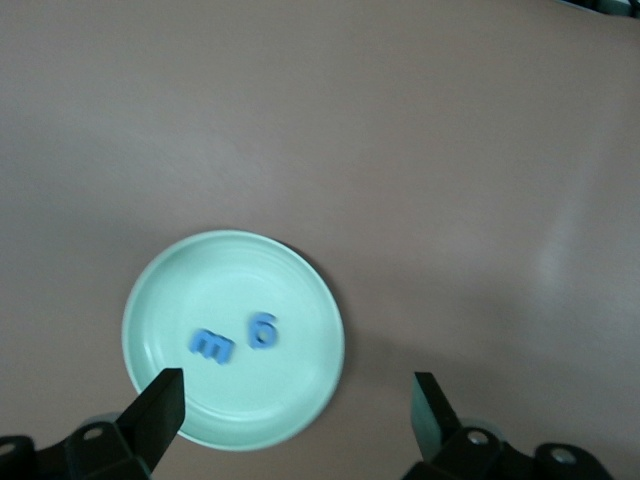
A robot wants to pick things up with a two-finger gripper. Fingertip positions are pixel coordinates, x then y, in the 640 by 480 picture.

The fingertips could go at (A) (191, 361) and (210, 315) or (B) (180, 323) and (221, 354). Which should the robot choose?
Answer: A

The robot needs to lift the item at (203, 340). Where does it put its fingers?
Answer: [[203, 367], [222, 322]]

